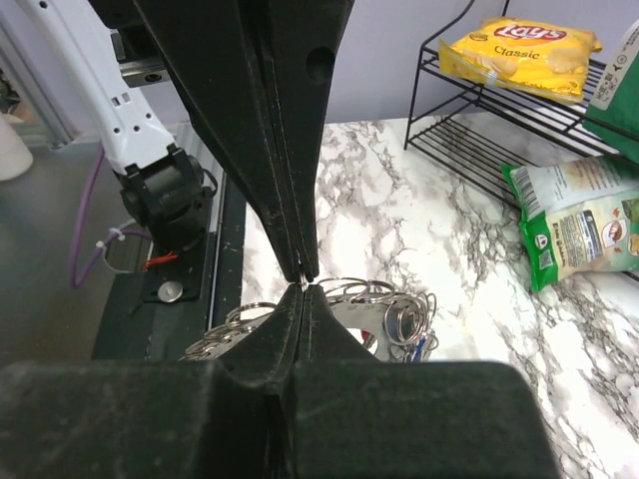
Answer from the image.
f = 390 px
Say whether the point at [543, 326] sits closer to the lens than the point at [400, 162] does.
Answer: Yes
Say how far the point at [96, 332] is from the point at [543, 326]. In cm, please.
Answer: My estimate is 51.0 cm.
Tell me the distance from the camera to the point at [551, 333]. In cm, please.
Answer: Its depth is about 43.2 cm.
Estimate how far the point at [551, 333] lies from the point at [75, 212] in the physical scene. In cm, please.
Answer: Close to 65.7 cm.
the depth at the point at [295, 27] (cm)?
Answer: Around 8.9 cm.
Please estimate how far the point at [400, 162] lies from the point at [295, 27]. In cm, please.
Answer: 56.4 cm or so.
